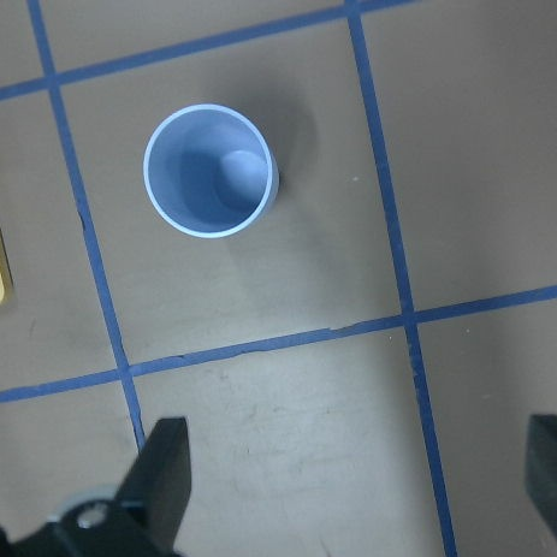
Is the pale blue-white cup less than 78 cm away from the gripper tips or not? Answer in JSON. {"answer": true}
